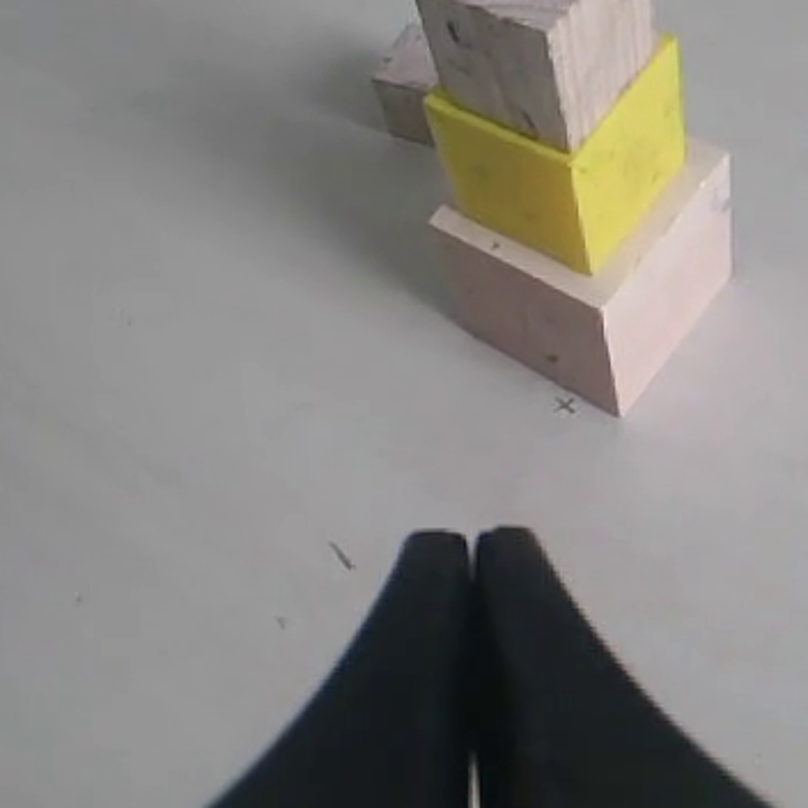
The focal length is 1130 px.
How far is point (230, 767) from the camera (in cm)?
40.6
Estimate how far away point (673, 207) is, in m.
0.40
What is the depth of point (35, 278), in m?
0.56
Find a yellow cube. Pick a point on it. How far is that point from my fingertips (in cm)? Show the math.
Where the fingertips would meet: at (471, 619), depth ≈ 12.0 cm
Yellow cube: at (565, 205), depth ≈ 36.5 cm
Ahead = object depth − fingertip depth = 36.5 − 12.0 = 24.5 cm
Right of the fingertips ≈ 3.4 cm
Down from the fingertips ≈ -6.5 cm
Distance = √(ahead² + right² + down²) = √(24.5² + 3.4² + (-6.5)²) = 25.6 cm
